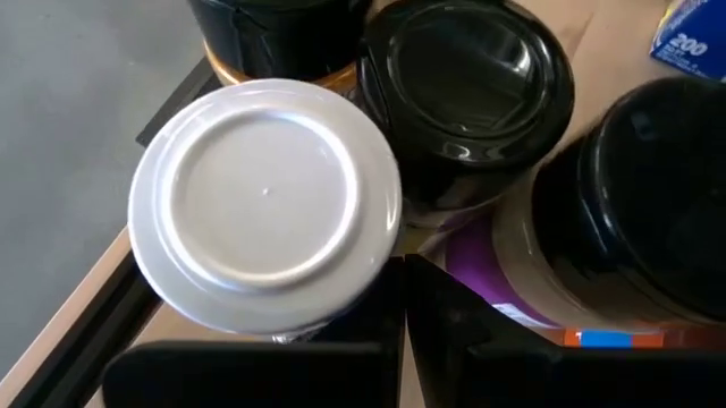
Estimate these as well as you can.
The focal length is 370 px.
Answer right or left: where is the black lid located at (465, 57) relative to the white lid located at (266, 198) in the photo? right
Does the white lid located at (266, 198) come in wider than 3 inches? no
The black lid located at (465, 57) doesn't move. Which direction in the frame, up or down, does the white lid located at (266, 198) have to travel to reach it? up
